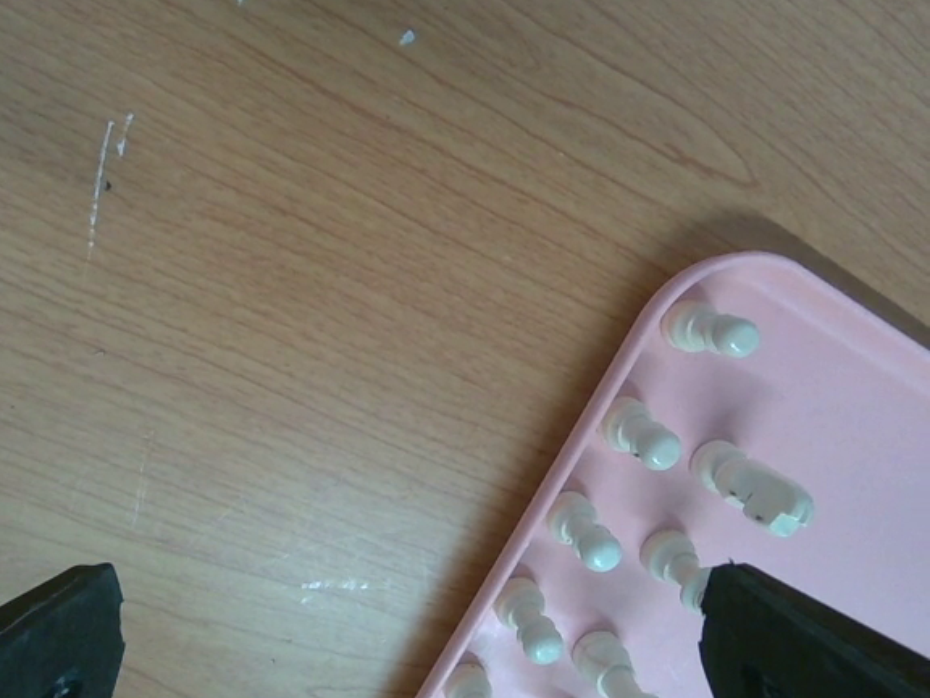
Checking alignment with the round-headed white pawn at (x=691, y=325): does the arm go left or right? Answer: Easy: right.
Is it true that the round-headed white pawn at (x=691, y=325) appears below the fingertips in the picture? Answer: No.
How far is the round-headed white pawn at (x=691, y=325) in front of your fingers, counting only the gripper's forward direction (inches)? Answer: Still 3.8 in.
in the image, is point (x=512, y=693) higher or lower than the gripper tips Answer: Point (x=512, y=693) is lower in the image.
